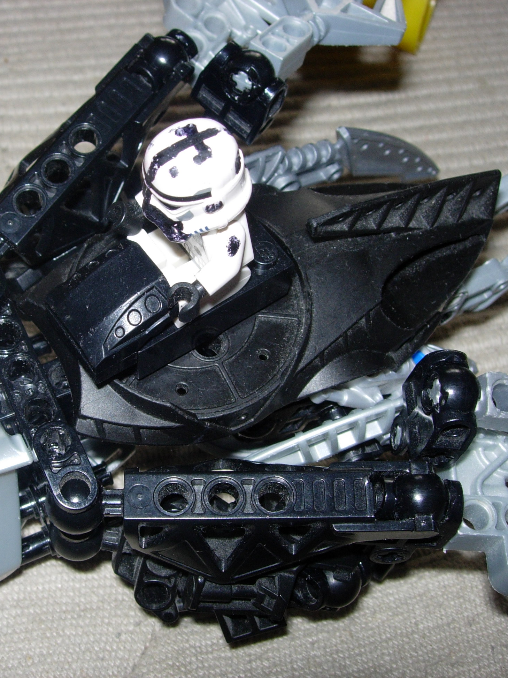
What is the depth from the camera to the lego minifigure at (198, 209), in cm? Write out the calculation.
Edge pixels: (182, 120), (182, 326)
True size across the line of sight: about 3.2 cm
Apparent size = 326 - 120 = 206 px
Focal length: about 990 px
Distance = focal length * true size / apparent size = 990 * 3.2 / 206 = 15.4 cm
